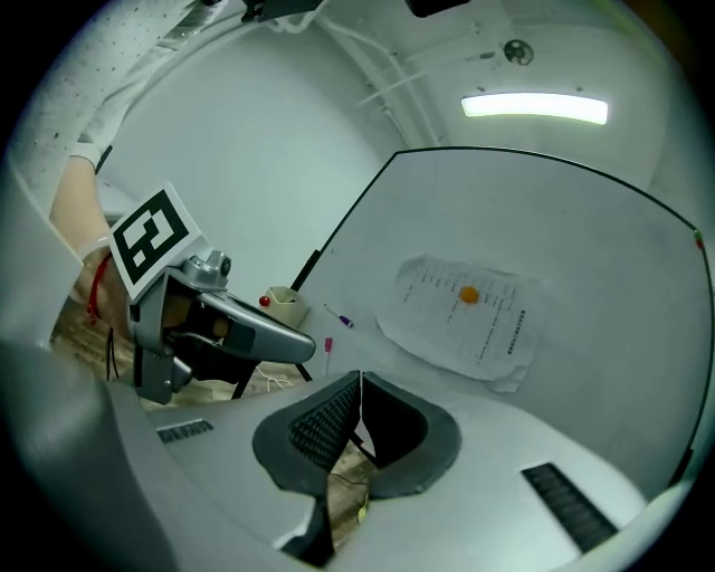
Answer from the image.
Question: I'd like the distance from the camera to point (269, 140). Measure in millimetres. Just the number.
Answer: 1304

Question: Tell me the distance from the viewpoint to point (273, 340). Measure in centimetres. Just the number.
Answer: 12.4

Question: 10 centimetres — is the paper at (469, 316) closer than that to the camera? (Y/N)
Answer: N

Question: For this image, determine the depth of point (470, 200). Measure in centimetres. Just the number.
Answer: 36.8

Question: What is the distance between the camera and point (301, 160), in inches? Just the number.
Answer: 62.3

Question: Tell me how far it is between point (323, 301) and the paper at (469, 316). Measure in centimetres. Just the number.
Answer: 38.7

